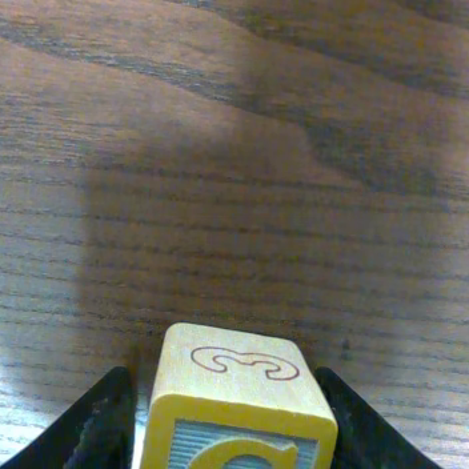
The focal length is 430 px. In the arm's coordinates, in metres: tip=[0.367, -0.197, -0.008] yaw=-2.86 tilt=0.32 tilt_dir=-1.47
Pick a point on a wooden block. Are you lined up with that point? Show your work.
Wooden block: pixel (241, 419)
Where the gripper would land: (212, 393)
Error right in the image ≈ 0.003 m
Error up in the image ≈ 0.011 m (as if seen from straight overhead; perspective puts the point's pixel below the landing spot)
Image right, in the arm's axes = (cos(yaw), sin(yaw)) = (cos(-2.86), sin(-2.86)) = (-0.961, -0.278)
Image up, in the arm's axes = (-sin(yaw), cos(yaw)) = (0.278, -0.961)
Move = error right · image right + error up · image up = 0.003 · (-0.961, -0.278) + 0.011 · (0.278, -0.961) = (0.000, -0.011) m
Goal = tip + move = (0.367, -0.197) + (0.000, -0.011) = (0.367, -0.208) m
Length of the move = √(0.000² + (-0.011)²) = 0.011 m
Lined up (within 0.02 m)? 0.011 < 0.02, so yes
